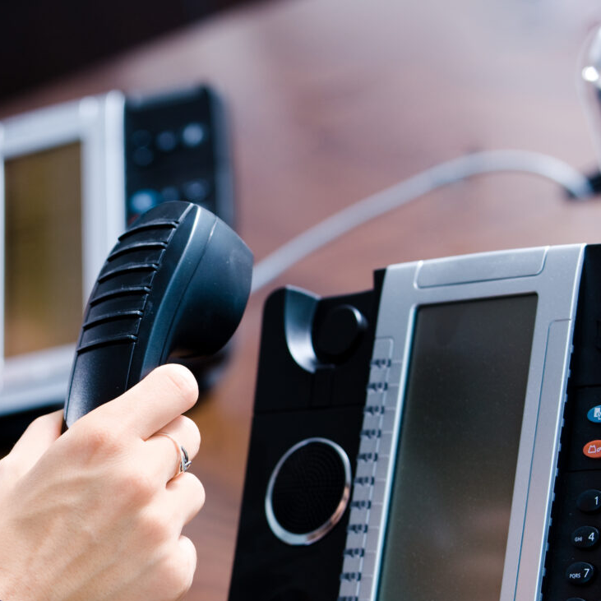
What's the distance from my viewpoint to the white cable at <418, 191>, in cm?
91.0cm
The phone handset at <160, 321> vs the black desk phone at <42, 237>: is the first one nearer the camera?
Yep
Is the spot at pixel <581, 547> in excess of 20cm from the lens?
Yep
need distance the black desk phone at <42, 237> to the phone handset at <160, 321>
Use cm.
30.0cm
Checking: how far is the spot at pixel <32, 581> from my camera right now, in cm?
64.4cm
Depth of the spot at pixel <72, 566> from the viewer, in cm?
64.4cm
